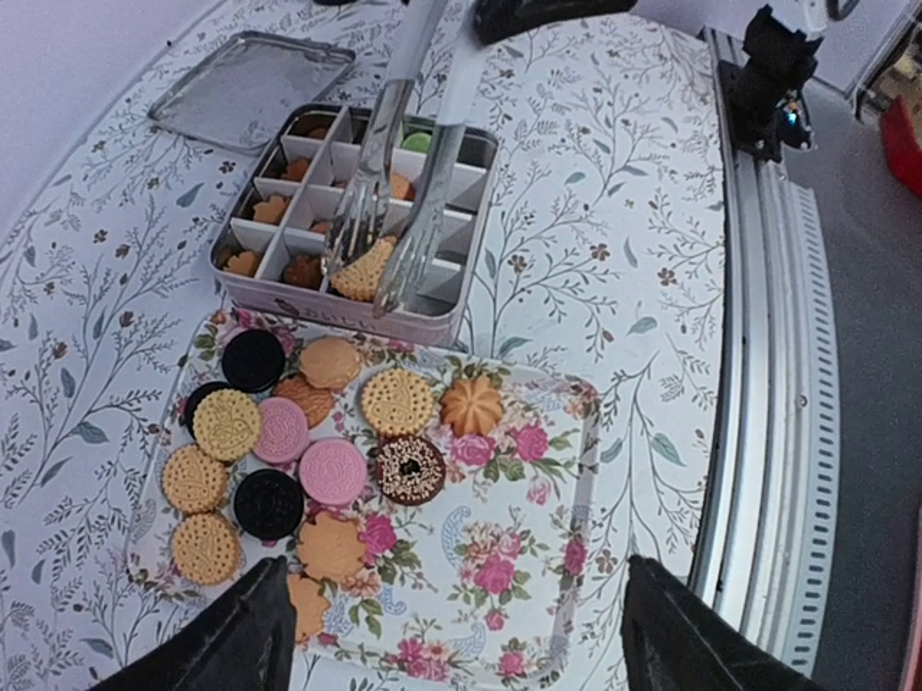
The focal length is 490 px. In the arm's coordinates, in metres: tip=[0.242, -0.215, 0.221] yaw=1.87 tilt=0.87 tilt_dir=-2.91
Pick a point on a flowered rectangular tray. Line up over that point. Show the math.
Flowered rectangular tray: pixel (463, 598)
Spot straight below the gripper: (433, 561)
Error right in the image ≈ 0.018 m
Error up in the image ≈ -0.023 m
Image right, in the arm's axes = (cos(yaw), sin(yaw)) = (cos(1.87), sin(1.87)) = (-0.295, 0.956)
Image up, in the arm's axes = (-sin(yaw), cos(yaw)) = (-0.956, -0.295)
Move = error right × image right + error up × image up = 0.018 × (-0.295, 0.956) + (-0.023) × (-0.956, -0.295) = (0.017, 0.024) m
New position = tip + move = (0.242, -0.215) + (0.017, 0.024) = (0.259, -0.191) m
Length of the move = √(0.017² + 0.024²) = 0.029 m
Lined up before the move (within 0.02 m)? 0.029 ≥ 0.02, so no
